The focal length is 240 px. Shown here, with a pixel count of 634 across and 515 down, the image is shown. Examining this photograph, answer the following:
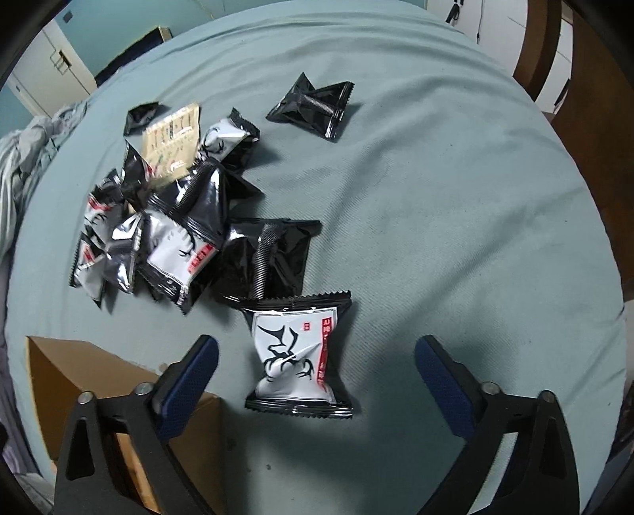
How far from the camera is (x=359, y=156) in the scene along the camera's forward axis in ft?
0.530

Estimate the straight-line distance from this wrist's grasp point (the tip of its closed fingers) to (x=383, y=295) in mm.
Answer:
42

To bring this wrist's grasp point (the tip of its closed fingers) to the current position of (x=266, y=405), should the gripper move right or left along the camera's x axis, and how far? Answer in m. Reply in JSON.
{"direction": "left", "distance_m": 0.027}

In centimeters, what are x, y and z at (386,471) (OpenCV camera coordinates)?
(4.1, 12.0, 10.3)

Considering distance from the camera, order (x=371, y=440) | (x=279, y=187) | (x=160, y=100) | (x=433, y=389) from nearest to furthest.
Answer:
(x=433, y=389), (x=371, y=440), (x=279, y=187), (x=160, y=100)

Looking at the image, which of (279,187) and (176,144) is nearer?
(279,187)

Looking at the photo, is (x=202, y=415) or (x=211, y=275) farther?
(x=211, y=275)

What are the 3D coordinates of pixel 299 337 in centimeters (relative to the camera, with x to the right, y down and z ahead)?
(-0.8, 3.3, 11.3)

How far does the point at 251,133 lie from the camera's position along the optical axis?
155 mm

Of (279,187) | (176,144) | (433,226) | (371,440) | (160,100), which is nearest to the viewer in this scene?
(371,440)

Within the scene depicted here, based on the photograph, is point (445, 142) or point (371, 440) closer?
point (371, 440)

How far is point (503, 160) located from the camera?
15.0 centimetres

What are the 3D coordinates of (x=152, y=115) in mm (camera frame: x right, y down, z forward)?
(-217, -202, 219)

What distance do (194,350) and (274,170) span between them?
13.3 cm

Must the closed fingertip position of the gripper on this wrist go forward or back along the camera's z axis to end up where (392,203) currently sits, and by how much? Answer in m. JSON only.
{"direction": "forward", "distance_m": 0.020}

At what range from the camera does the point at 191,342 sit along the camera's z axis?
139 mm

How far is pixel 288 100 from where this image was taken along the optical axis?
0.173 metres

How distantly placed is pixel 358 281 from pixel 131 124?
334 mm

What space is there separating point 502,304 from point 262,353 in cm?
14.5

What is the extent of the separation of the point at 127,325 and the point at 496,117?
397mm

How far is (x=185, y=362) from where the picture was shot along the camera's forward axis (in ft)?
0.264

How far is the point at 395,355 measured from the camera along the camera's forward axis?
12.3 centimetres

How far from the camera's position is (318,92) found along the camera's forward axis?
0.526 feet

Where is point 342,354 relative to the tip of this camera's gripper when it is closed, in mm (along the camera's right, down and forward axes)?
(13, 10, -2)

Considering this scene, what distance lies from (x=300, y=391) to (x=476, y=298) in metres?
0.114

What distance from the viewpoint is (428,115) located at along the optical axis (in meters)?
0.170

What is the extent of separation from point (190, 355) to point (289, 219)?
9.3cm
